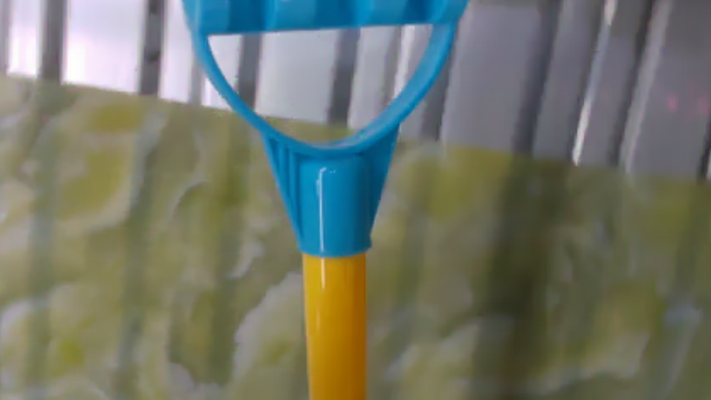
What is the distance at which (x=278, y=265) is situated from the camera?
33.5cm

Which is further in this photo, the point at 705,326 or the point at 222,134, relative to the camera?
the point at 705,326

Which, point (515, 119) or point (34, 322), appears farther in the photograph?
point (34, 322)

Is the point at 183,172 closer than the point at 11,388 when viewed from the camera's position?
Yes

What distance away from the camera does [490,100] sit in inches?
12.36

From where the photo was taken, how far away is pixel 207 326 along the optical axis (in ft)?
1.126

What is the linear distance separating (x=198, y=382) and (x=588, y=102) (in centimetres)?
21.2

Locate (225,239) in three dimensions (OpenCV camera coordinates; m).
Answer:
(-0.056, 0.017, 0.331)

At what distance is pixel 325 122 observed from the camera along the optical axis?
315 millimetres

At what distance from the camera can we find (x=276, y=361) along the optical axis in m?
0.349

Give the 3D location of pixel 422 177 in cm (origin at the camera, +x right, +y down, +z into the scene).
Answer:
(2.8, -1.0, 32.3)

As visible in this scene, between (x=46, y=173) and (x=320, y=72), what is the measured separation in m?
0.122

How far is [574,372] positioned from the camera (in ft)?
1.159

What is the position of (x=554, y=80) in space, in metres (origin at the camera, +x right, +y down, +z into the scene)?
(0.080, -0.048, 0.312)

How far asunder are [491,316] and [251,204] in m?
0.119

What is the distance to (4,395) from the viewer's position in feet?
1.155

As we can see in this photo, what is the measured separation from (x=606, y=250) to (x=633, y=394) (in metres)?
0.076

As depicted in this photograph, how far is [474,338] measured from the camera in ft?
1.140

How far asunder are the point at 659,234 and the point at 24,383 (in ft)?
0.961

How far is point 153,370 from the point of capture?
1.146 ft

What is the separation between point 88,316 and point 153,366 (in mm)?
37
